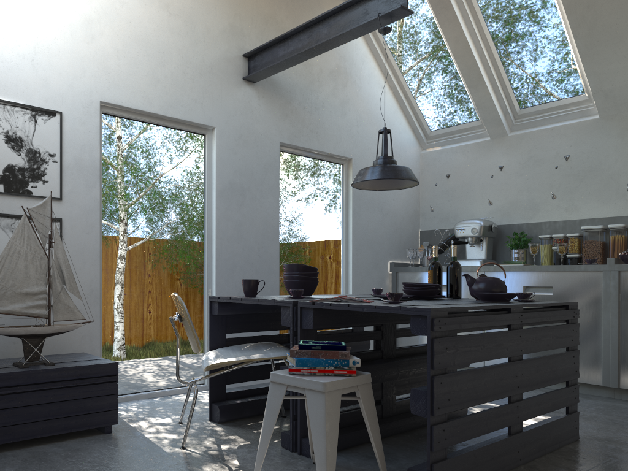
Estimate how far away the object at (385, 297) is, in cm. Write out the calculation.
Edges: (373, 297), (411, 296)
Physical span ~ 22.6 cm
Apparent span = sqrt((411 - 373)**2 + (297 - 296)**2) = 38 px
Focal length ~ 540 px
Depth = focal length * physical span / apparent span = 540 * 22.6 / 38 = 321.2 cm
